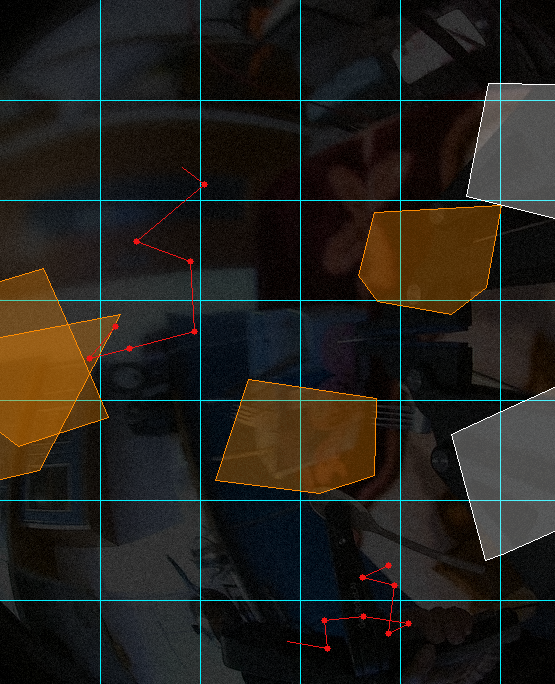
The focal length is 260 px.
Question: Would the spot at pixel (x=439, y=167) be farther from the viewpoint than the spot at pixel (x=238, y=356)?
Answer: no

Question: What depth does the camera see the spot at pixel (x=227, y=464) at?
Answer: 79.0 cm

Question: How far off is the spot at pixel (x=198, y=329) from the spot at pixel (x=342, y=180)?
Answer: 131.0 cm

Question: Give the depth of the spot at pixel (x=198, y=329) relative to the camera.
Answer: 142.2 cm

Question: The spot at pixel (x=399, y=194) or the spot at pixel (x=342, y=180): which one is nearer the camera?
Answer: the spot at pixel (x=399, y=194)

